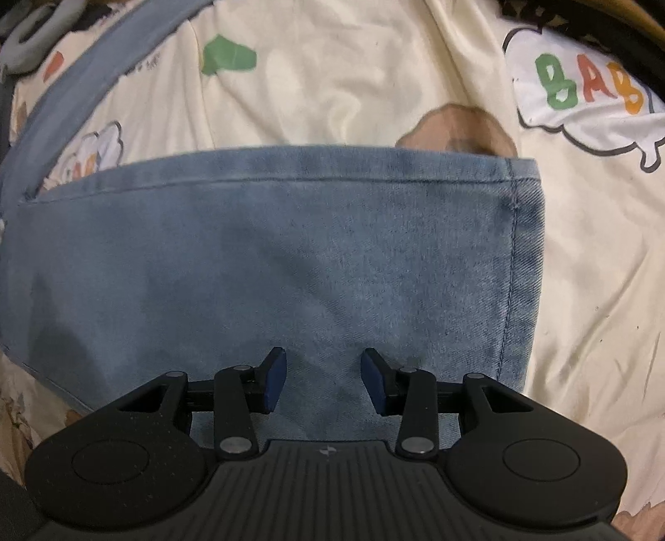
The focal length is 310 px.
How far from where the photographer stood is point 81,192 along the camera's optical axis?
0.229 m

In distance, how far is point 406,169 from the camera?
5.93 inches

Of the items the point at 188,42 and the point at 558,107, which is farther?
the point at 188,42

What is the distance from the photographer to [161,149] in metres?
0.213

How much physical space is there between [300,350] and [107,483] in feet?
0.431

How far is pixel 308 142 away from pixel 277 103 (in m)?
0.044

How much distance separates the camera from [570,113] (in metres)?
0.131

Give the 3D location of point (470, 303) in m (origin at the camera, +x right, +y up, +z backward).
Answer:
(0.068, -0.012, -0.140)

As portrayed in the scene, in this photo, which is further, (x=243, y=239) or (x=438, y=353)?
(x=243, y=239)

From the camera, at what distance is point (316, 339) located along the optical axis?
16.2 cm

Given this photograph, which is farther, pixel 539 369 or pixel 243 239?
pixel 243 239

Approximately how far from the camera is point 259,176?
6.85 inches

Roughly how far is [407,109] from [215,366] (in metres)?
0.195

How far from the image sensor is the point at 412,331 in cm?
14.8

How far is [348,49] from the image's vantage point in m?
0.173

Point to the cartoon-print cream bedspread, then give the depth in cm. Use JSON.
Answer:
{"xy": [332, 84], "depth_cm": 17.4}

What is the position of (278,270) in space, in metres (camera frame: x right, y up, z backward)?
(-0.029, 0.004, -0.169)

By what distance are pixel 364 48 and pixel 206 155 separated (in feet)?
0.430
